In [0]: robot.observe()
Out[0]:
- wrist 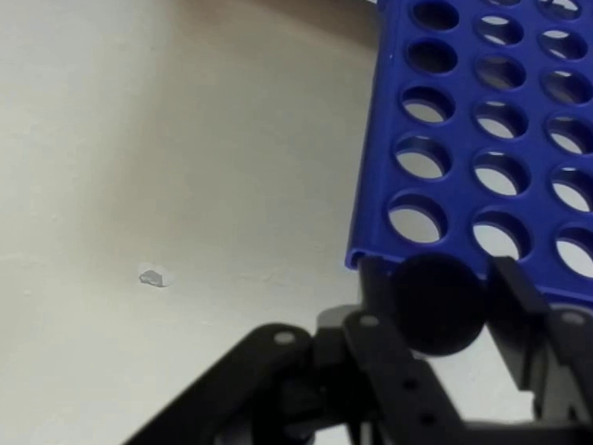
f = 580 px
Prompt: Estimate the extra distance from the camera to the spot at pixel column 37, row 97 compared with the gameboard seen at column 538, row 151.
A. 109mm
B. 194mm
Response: A.

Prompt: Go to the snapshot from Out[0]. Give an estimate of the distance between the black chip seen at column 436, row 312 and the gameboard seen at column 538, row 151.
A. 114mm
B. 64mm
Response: A.

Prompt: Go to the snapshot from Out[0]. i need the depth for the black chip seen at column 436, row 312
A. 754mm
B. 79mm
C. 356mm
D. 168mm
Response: D.

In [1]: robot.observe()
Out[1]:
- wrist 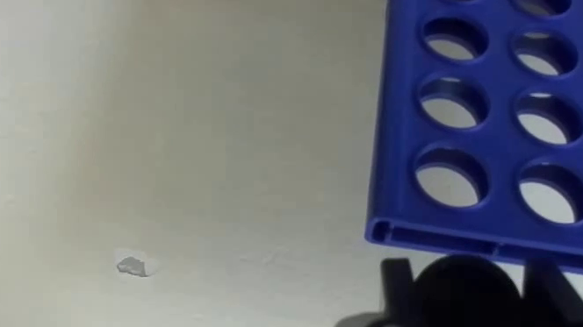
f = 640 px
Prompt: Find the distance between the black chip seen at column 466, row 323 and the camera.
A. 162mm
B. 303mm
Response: A.

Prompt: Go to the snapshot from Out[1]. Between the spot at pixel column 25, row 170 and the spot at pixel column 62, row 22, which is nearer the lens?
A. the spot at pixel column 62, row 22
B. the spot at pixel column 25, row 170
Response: B.

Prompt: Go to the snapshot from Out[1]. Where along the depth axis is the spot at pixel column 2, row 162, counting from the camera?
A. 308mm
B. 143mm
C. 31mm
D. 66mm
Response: A.

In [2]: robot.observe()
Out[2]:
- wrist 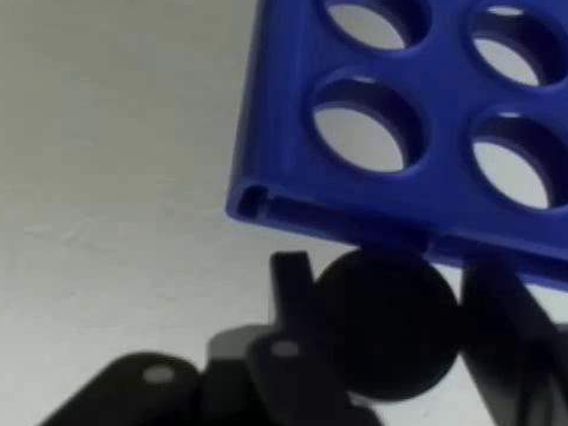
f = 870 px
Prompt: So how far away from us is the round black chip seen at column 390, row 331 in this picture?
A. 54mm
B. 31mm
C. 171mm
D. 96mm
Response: C.

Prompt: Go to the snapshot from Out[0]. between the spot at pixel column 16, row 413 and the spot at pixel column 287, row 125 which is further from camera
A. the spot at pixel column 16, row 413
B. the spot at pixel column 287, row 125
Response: B.

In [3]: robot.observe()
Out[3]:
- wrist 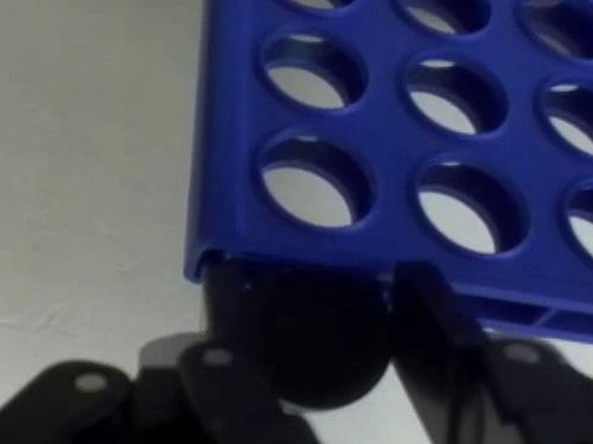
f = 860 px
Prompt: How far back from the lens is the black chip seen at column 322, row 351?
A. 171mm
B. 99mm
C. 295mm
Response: A.

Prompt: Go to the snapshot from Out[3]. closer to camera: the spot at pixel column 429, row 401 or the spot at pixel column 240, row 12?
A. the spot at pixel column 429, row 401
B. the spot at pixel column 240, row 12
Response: A.

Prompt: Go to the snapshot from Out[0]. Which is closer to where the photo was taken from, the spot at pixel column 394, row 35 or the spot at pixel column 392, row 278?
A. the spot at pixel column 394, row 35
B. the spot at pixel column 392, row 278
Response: B.

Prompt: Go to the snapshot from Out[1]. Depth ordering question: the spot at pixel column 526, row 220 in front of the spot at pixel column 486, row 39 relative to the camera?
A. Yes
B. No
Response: A.

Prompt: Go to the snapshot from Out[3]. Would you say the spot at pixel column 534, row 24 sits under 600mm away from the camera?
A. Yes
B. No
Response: A.

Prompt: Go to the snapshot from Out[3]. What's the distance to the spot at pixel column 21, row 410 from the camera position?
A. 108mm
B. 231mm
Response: A.

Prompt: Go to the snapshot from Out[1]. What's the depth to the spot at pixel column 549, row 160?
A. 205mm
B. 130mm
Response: A.

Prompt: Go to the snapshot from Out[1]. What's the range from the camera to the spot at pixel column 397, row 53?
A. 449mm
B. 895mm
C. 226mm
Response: C.

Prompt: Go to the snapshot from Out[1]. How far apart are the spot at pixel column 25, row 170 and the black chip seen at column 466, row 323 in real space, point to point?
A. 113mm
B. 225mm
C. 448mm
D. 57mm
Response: B.

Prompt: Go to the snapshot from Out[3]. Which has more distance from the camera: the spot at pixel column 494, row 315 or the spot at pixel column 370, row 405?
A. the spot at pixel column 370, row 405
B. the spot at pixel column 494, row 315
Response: A.

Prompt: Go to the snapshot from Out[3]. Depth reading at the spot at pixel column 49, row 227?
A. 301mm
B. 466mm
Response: A.

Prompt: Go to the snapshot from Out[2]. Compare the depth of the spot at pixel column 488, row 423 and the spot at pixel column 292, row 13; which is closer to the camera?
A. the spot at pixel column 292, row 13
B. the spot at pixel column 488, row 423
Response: A.

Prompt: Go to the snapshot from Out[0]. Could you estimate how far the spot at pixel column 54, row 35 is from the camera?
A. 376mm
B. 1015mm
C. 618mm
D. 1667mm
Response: A.

